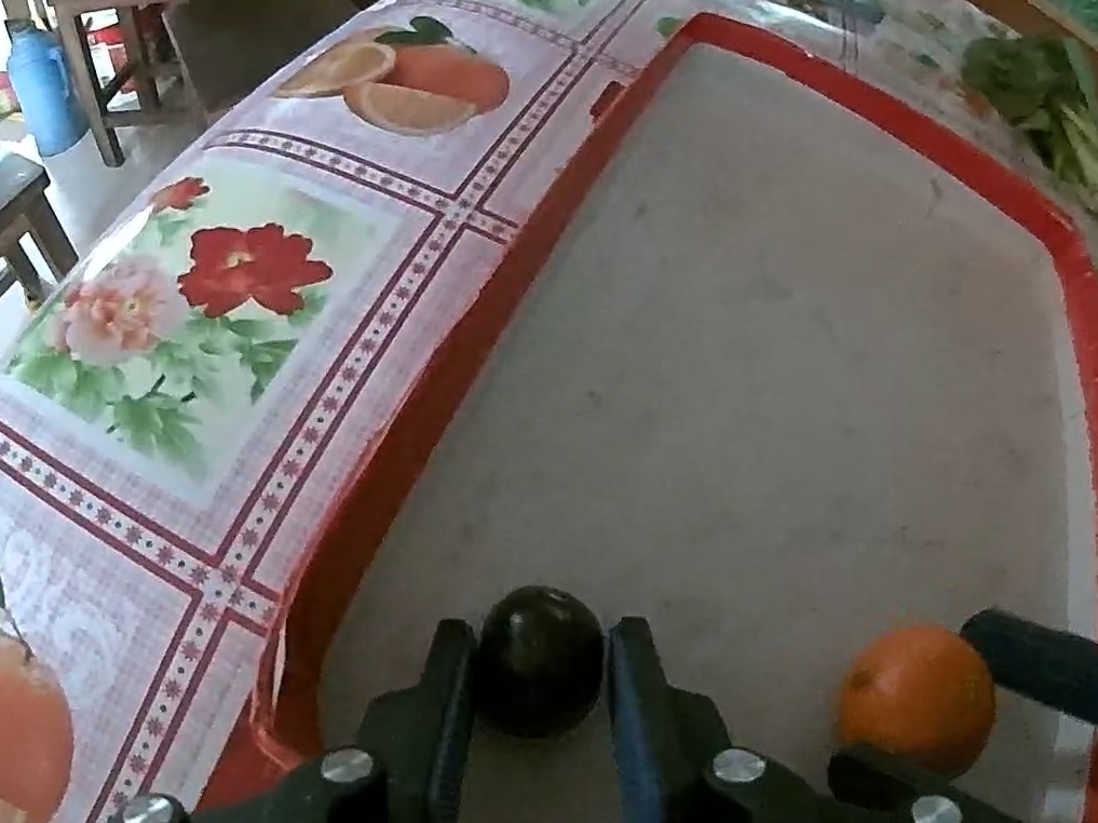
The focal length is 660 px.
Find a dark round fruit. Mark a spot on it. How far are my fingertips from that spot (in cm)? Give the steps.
Where the fingertips would meet: pixel (537, 639), depth ~ 13.1 cm
Dark round fruit: pixel (539, 650), depth ~ 11.1 cm
Ahead = object depth - fingertip depth = 11.1 - 13.1 = -2.0 cm
Right of the fingertips ~ 0.0 cm
Down from the fingertips ~ -0.3 cm
Total distance = sqrt(ahead**2 + right**2 + down**2) = sqrt((-2.0)**2 + 0.0**2 + (-0.3)**2) = 2.0 cm
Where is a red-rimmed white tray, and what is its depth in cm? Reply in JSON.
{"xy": [785, 388], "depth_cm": 17.5}
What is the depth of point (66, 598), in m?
0.118
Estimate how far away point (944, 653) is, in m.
0.114
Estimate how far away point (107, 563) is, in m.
0.123
